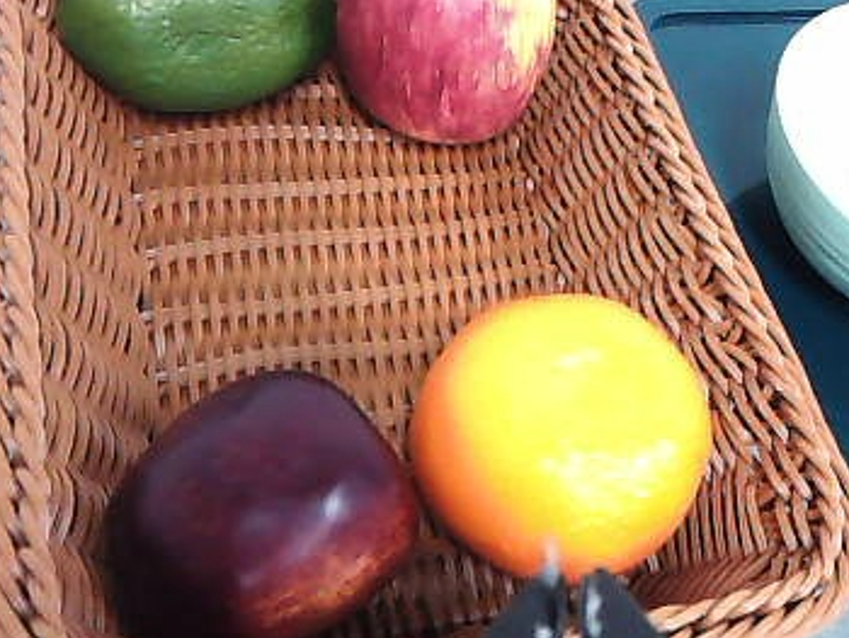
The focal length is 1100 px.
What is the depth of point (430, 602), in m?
0.293
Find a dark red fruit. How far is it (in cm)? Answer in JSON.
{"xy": [258, 513], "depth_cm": 23.4}
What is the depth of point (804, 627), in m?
0.255
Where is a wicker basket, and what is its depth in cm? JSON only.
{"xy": [69, 367], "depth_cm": 26.4}
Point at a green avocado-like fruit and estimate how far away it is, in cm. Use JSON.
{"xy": [190, 10], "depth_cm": 32.8}
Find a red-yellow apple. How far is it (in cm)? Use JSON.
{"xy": [447, 15], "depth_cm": 33.1}
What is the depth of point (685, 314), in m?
0.320
